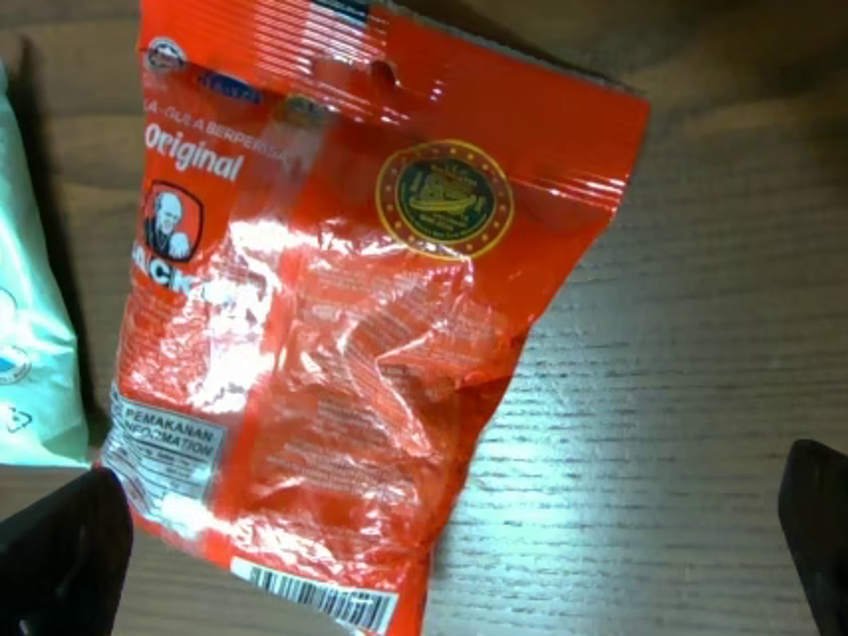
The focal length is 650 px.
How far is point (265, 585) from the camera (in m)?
0.166
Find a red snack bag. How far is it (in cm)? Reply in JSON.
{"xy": [390, 165], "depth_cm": 13.6}
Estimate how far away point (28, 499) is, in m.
0.234
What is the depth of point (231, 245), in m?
0.138
